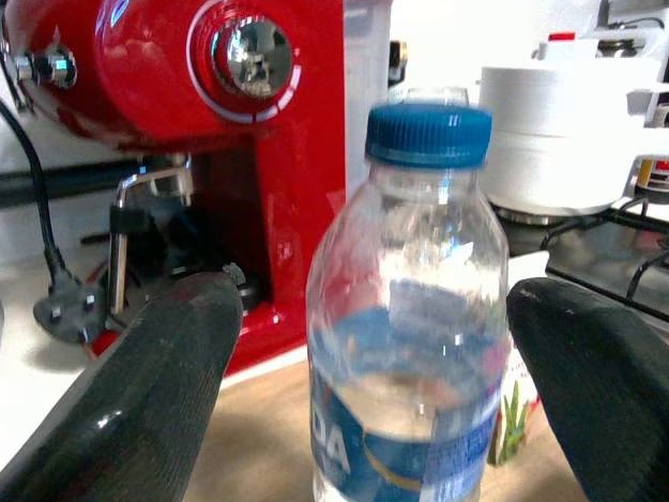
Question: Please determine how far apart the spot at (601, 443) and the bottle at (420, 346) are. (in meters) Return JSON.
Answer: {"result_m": 0.052}

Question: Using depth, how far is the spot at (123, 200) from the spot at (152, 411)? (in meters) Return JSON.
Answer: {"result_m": 0.249}

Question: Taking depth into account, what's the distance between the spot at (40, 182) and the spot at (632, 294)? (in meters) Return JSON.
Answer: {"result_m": 0.484}

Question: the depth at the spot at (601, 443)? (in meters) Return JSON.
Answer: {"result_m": 0.068}

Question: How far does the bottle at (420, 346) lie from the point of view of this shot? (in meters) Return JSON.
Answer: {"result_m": 0.116}

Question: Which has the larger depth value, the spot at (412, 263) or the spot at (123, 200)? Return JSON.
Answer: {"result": "spot at (123, 200)"}

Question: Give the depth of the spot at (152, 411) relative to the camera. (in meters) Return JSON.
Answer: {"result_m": 0.060}

